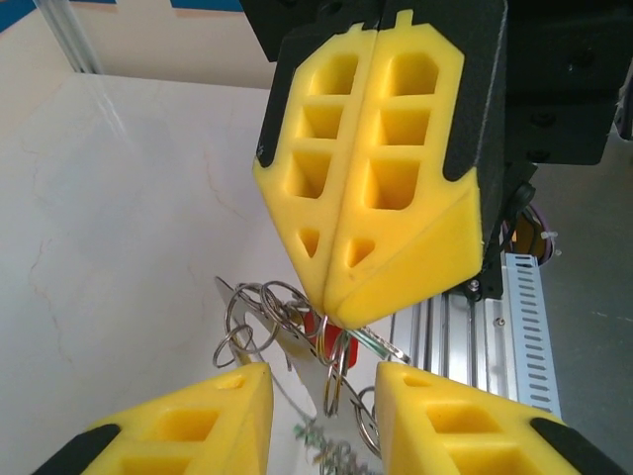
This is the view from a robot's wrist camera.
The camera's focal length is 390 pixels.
Of the pale table at pixel x=118, y=198 and the spot at x=509, y=110, which sits deeper in the scene?
the pale table at pixel x=118, y=198
What depth would a depth sensor at the camera report for the spot at x=170, y=95? Round it.
~75 cm
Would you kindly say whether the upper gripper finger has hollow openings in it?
Yes, it does
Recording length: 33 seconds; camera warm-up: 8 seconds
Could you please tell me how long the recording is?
33 seconds
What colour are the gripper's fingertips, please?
Yellow
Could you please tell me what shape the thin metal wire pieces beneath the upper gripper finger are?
Rings, or loops
Estimate depth: the spot at x=110, y=192. Round it.
~59 cm
